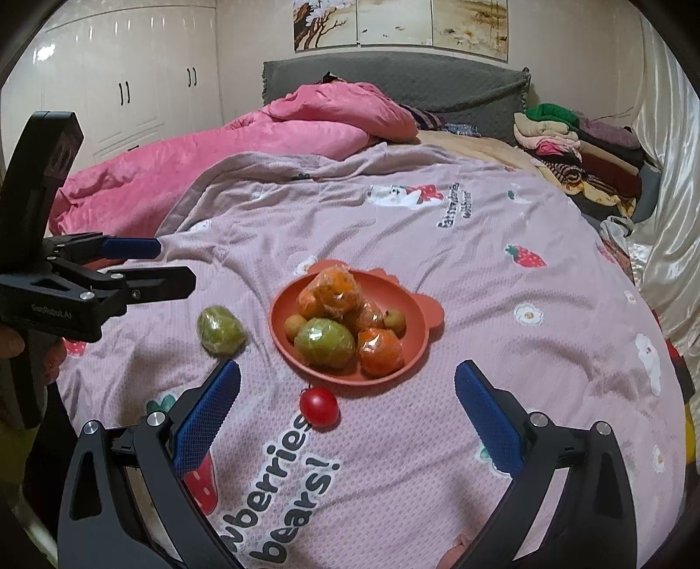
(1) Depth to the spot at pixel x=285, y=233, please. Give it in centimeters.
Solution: 36.4 cm
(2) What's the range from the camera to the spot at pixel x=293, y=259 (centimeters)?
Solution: 33.2 cm
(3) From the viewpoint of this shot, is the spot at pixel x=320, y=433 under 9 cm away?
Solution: no
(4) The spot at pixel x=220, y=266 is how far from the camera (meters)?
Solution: 0.343 m
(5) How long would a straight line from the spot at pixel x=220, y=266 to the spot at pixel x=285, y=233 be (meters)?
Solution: 0.103 m
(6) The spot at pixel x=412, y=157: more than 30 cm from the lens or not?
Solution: yes
